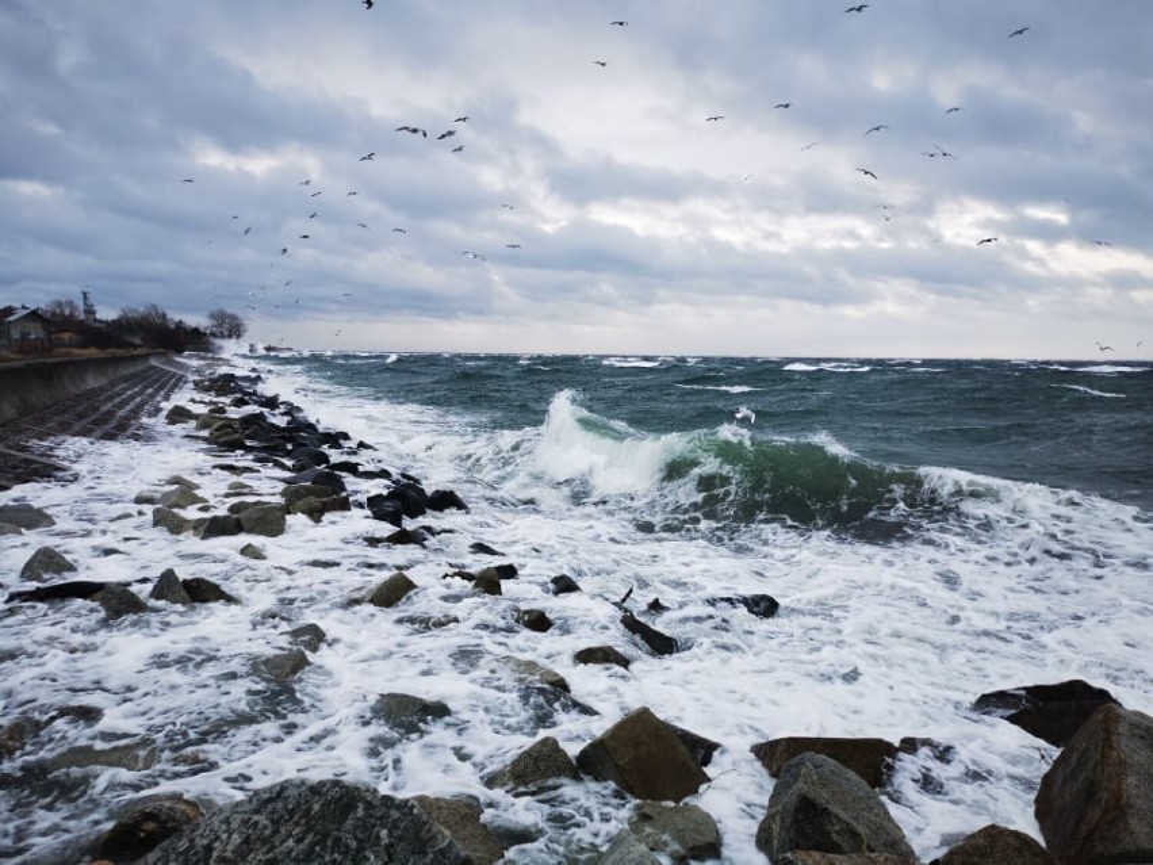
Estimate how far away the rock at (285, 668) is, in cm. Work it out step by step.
Endpoints: (258, 676), (309, 659)
Real size ≈ 34.7 cm
Apparent size = √((309 - 258)² + (676 - 659)²) = 54 px
Focal length ≈ 650 px
Depth = focal length · real size / apparent size = 650 · 34.7 / 54 = 417.7 cm
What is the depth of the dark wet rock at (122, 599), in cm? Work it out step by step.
Endpoints: (98, 603), (146, 603)
Real size ≈ 35.9 cm
Apparent size = 146 - 98 = 48 px
Depth = focal length · real size / apparent size = 650 · 35.9 / 48 = 486.1 cm
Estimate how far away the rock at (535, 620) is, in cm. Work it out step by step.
Endpoints: (517, 616), (553, 625)
Real size ≈ 31.4 cm
Apparent size = √((553 - 517)² + (625 - 616)²) = 37 px
Depth = focal length · real size / apparent size = 650 · 31.4 / 37 = 551.6 cm
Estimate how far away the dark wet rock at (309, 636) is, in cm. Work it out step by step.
Endpoints: (289, 637), (326, 637)
Real size ≈ 27.1 cm
Apparent size = 326 - 289 = 37 px
Depth = focal length · real size / apparent size = 650 · 27.1 / 37 = 476.1 cm
